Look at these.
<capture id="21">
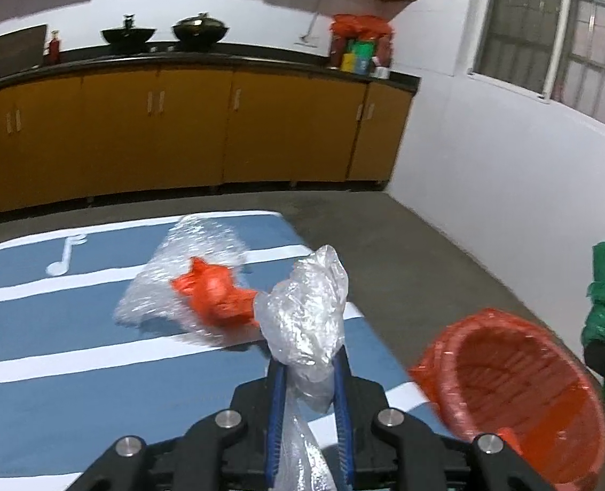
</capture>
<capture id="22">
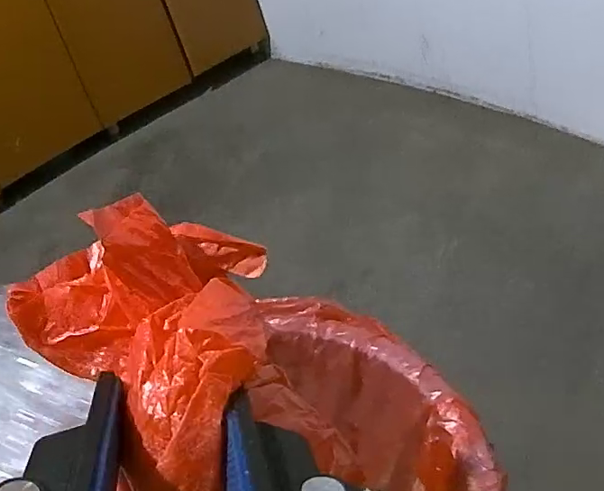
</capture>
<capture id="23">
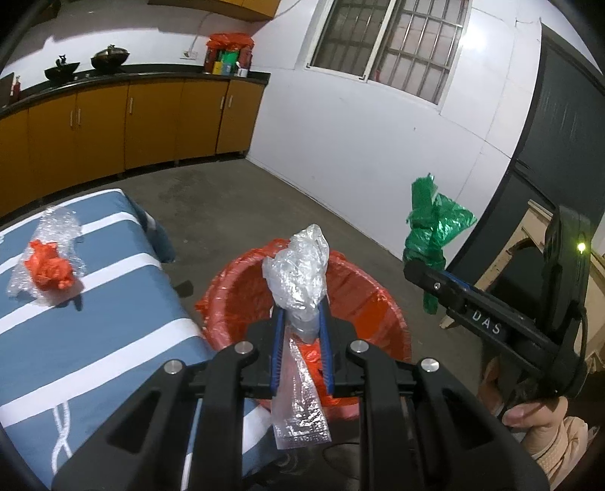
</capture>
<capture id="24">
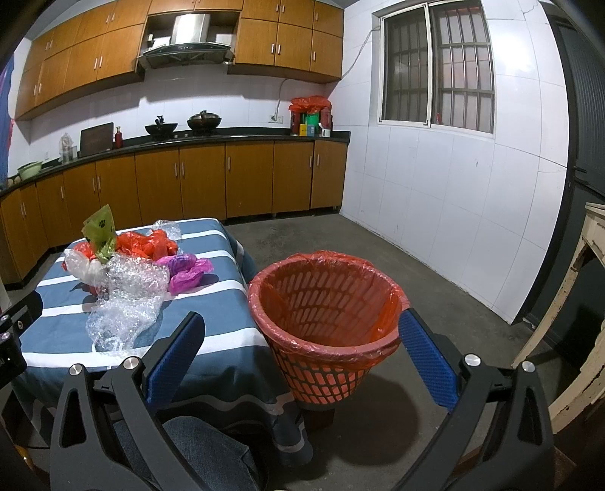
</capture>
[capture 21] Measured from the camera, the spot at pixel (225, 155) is 1698mm away.
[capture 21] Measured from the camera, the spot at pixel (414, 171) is 2064mm away.
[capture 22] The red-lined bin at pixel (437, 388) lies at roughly 272mm from the camera.
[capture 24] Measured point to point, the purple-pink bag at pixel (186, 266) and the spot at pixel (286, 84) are 2523mm apart.
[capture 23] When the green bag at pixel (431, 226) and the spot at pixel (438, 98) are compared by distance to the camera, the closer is the green bag at pixel (431, 226).
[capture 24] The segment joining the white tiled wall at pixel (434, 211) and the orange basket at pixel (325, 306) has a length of 1271mm.
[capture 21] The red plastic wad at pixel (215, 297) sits 289mm from the camera.
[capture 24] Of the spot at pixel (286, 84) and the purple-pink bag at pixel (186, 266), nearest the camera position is the purple-pink bag at pixel (186, 266).
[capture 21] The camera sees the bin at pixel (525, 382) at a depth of 405mm.
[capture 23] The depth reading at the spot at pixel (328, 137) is 1525mm.
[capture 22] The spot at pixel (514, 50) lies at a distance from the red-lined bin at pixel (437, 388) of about 1291mm.
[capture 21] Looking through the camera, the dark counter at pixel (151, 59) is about 1246mm away.
